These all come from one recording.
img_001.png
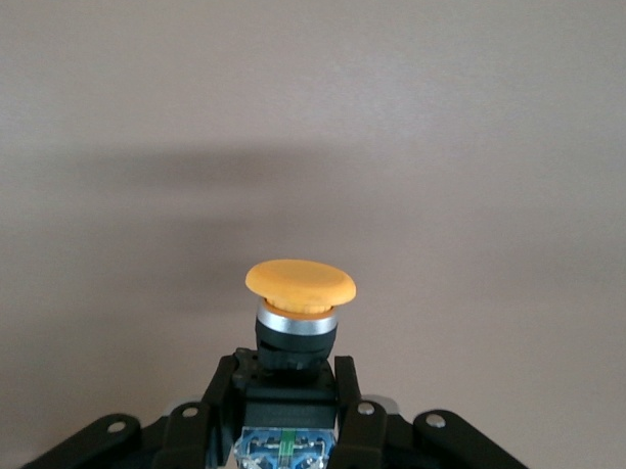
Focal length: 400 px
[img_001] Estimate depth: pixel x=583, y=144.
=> around 32.2 cm
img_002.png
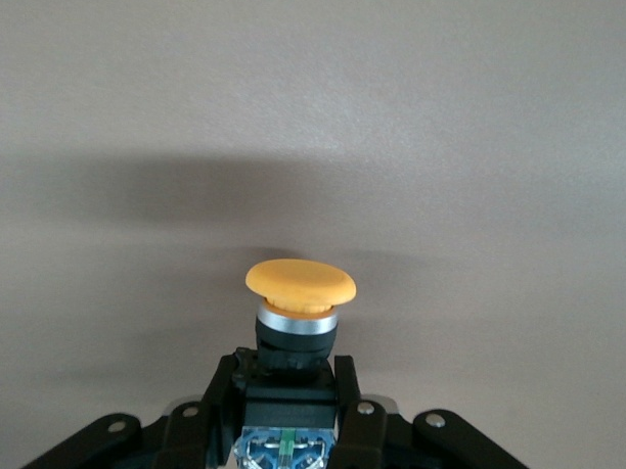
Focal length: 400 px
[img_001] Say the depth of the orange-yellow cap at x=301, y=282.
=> around 14.3 cm
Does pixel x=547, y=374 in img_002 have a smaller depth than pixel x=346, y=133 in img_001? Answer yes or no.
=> yes
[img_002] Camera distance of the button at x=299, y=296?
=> around 13.3 cm
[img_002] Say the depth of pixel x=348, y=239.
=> around 18.8 cm
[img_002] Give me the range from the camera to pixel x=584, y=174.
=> around 19.3 cm
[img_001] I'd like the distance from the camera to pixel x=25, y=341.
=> around 35.5 cm
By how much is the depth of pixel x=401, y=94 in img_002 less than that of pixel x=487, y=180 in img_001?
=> 15.0 cm
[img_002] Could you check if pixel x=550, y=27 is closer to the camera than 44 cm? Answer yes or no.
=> yes
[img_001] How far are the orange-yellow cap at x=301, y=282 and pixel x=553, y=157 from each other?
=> around 28.4 cm
